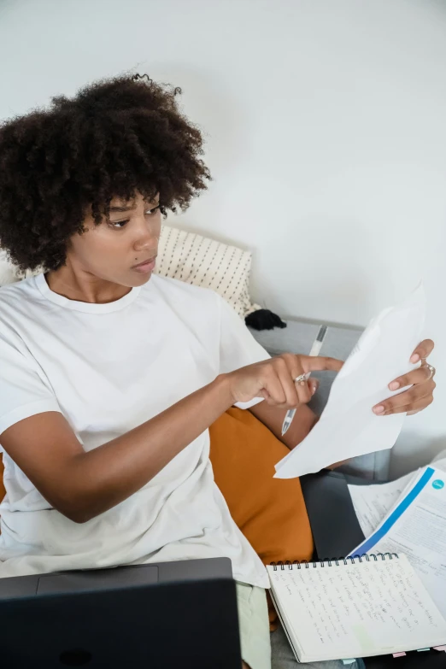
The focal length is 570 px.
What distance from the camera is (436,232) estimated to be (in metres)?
1.36

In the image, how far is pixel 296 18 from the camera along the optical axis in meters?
1.29

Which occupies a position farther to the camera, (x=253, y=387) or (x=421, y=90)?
(x=421, y=90)

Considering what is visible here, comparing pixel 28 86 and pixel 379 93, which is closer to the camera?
pixel 379 93

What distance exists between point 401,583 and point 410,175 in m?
0.89

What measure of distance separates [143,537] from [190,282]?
75 cm

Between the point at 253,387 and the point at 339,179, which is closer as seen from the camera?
the point at 253,387

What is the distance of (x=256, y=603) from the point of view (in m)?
0.93

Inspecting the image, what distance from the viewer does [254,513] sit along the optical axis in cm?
119

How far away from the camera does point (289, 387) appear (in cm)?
82

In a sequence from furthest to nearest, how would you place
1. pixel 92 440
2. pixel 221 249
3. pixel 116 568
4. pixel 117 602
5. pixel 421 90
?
pixel 221 249
pixel 421 90
pixel 92 440
pixel 116 568
pixel 117 602

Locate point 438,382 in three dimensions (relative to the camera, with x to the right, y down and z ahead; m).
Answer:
(0.56, 0.12, 1.46)

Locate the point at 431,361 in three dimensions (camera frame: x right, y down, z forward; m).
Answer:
(0.53, 0.07, 1.45)

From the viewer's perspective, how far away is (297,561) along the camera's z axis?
109 cm

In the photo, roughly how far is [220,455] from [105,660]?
810 millimetres

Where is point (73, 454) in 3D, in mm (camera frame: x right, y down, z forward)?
(-227, 183, 861)

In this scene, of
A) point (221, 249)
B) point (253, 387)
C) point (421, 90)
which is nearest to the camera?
point (253, 387)

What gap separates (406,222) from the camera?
1376mm

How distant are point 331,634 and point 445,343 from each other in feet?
2.58

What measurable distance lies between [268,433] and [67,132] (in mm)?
758

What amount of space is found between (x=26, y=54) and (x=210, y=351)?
3.36 ft

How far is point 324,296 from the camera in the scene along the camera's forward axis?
1.55 metres

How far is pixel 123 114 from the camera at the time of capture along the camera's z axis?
0.97 metres
